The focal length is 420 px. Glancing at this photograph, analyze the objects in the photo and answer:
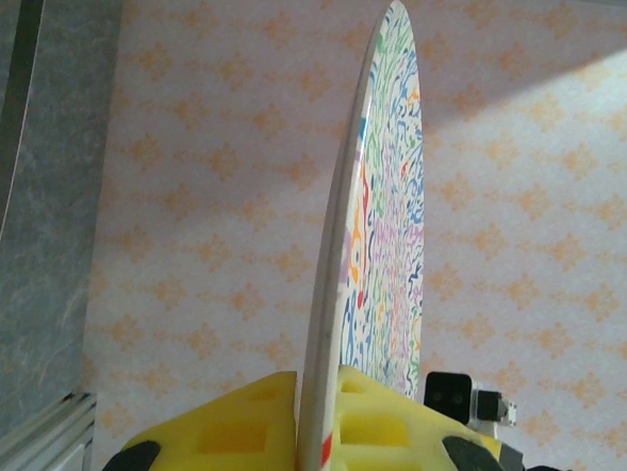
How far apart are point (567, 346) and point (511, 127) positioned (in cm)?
35.9

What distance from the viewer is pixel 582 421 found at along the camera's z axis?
671 mm

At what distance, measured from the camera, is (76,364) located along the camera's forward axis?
57.8 centimetres

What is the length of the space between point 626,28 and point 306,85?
506mm

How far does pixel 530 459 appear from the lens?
26.50 inches

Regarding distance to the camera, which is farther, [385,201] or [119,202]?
[119,202]

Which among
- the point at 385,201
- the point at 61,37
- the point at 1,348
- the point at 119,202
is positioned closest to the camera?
the point at 385,201

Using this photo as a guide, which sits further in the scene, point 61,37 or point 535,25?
point 535,25

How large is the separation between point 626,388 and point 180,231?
0.750 m

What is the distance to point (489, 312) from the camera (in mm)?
665

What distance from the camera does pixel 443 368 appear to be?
0.668 meters

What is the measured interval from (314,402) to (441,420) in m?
0.021

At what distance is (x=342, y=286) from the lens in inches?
2.92

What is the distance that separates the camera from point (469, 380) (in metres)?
0.347

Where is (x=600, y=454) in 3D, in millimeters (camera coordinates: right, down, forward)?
(462, 351, 673)

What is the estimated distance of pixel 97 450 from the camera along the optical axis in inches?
26.03

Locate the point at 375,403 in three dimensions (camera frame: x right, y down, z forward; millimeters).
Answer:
(11, 29, 73)

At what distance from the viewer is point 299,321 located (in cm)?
66.2

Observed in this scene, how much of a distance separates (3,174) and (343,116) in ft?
1.613

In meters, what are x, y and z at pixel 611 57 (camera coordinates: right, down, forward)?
(0.466, -0.279, 0.654)

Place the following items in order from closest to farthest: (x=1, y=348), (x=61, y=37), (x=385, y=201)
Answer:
(x=385, y=201) < (x=1, y=348) < (x=61, y=37)

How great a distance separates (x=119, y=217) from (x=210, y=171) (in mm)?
160

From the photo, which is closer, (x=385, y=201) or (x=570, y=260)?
(x=385, y=201)
